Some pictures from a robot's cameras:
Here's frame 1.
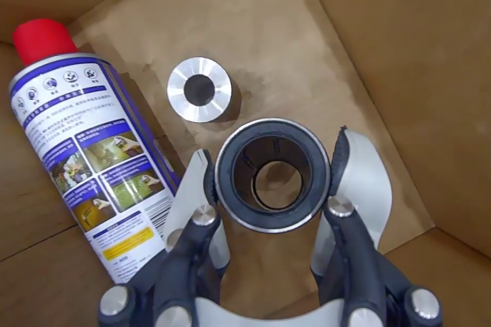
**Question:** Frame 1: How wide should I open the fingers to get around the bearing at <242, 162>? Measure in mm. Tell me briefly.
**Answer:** Maybe 49mm.

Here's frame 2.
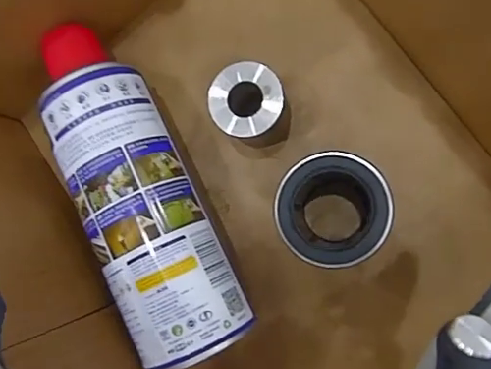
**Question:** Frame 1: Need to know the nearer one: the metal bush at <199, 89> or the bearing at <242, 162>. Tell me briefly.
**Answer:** Going with the bearing.

